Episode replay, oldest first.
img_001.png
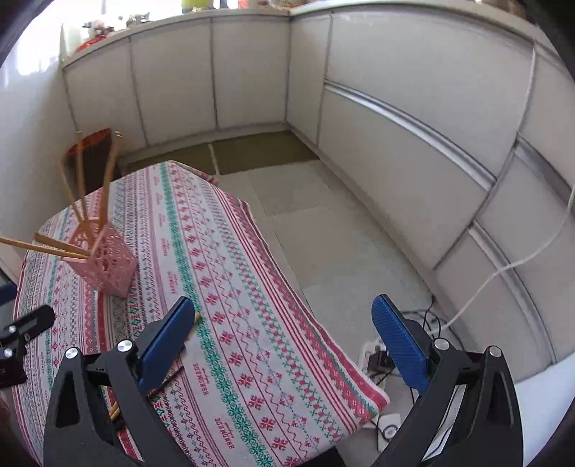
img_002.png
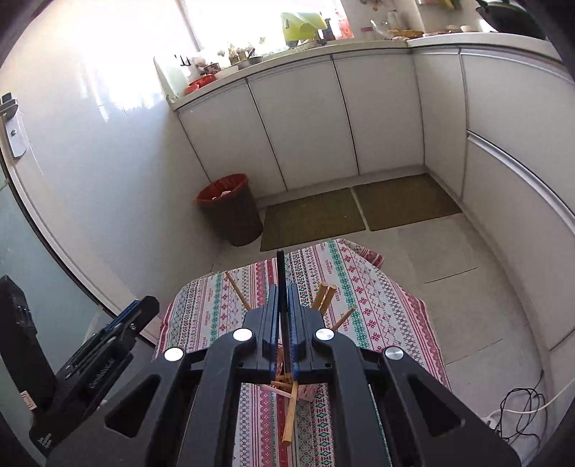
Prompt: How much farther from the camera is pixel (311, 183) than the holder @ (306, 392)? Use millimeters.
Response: Roughly 904 millimetres

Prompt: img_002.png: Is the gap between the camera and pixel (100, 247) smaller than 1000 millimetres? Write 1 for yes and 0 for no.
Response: 1

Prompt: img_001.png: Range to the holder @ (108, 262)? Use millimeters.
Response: Roughly 219 millimetres

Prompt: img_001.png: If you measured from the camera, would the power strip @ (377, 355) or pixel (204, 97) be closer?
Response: The power strip @ (377, 355)

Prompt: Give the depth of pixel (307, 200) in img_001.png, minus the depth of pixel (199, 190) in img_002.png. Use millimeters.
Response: -234 millimetres

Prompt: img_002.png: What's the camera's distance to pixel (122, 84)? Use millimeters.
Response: Roughly 530 millimetres

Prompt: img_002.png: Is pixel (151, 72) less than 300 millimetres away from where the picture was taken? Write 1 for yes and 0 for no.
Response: 0

